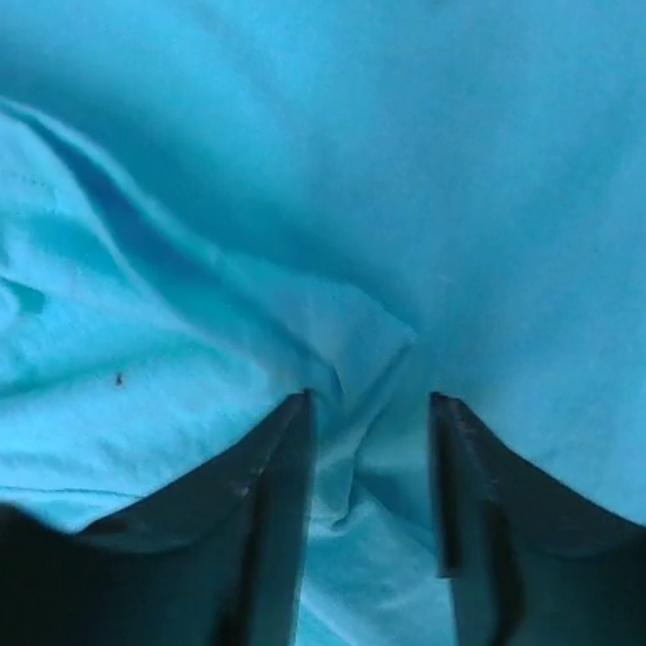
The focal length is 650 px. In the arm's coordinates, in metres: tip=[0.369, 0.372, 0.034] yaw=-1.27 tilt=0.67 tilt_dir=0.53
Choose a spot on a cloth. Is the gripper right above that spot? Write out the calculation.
Cloth: at (577, 185)
Spot straight below the gripper: (373, 407)
Error right in the image ≈ 0.043 m
Error up in the image ≈ 0.051 m
Image right, in the arm's axes = (cos(yaw), sin(yaw)) = (cos(-1.27), sin(-1.27)) = (0.296, -0.955)
Image up, in the arm's axes = (-sin(yaw), cos(yaw)) = (0.955, 0.296)
Move = error right * image right + error up * image up = 0.043 * (0.296, -0.955) + 0.051 * (0.955, 0.296) = (0.061, -0.026) m
New position = tip + move = (0.369, 0.372) + (0.061, -0.026) = (0.430, 0.346) m
Length of the move = sqrt(0.061^2 + (-0.026)^2) = 0.066 m
Lined up (within 0.02 m)? 0.066 >= 0.02, so no
